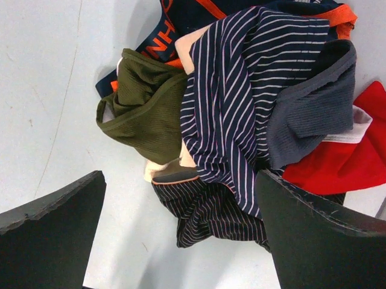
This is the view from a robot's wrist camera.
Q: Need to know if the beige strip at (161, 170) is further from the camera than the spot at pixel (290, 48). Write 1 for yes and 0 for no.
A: 1
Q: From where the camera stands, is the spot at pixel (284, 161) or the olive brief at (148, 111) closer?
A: The spot at pixel (284, 161).
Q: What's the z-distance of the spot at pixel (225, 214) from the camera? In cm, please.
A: 28.0 centimeters.
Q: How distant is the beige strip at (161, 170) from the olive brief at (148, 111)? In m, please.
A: 0.071 meters.
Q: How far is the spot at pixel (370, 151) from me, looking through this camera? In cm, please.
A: 27.0 centimeters.
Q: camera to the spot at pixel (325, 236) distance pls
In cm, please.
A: 8.0 centimeters.
